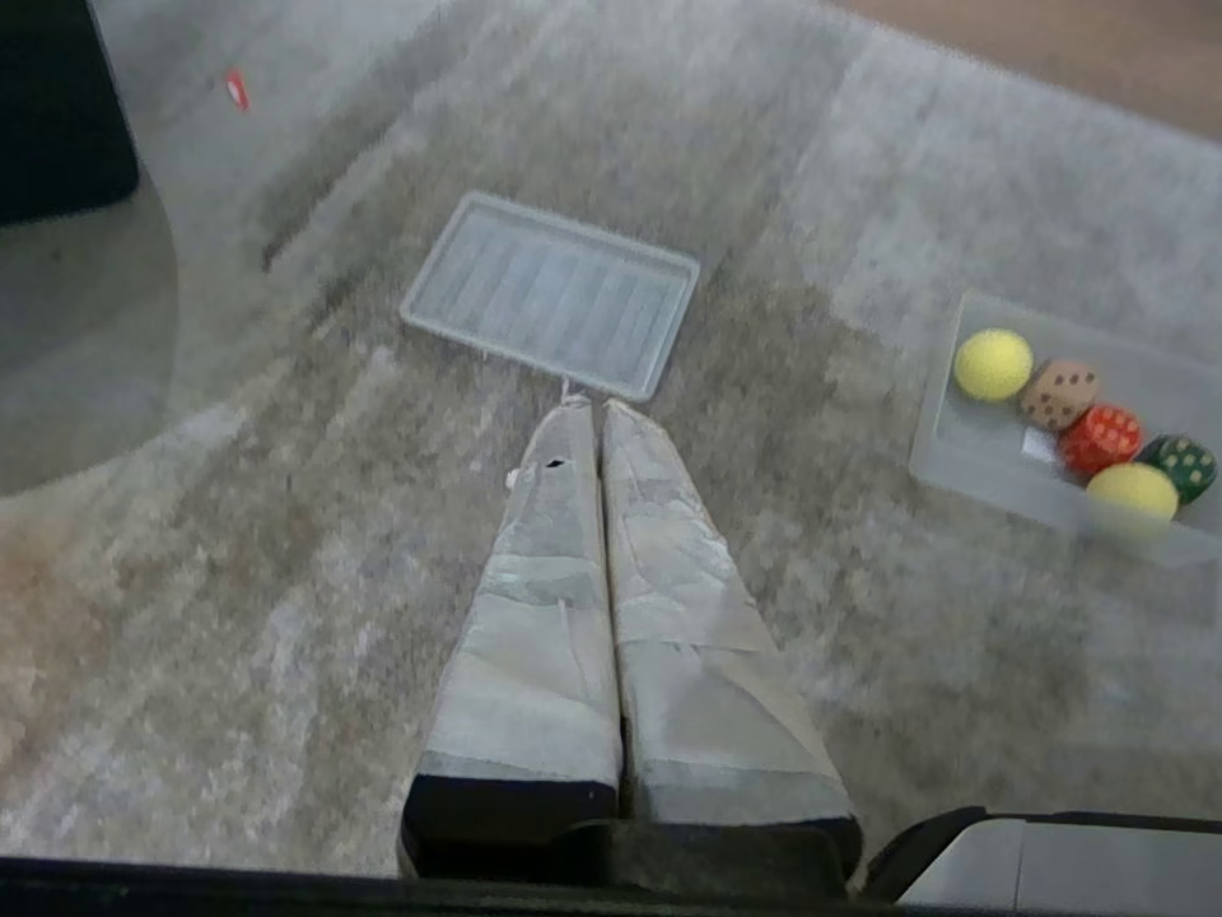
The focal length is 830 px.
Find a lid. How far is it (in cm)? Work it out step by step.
Location: (553, 294)
Endpoints: (431, 252), (676, 334)
Size in the image = sqrt((676 - 431)^2 + (334 - 252)^2) = 258 px
Real size ≈ 27.3 cm
Distance from the camera = focal length * real size / size in the image = 830 * 27.3 / 258 = 87.8 cm
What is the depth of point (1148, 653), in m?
0.703
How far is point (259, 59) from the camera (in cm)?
102.2
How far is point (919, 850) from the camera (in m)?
0.424
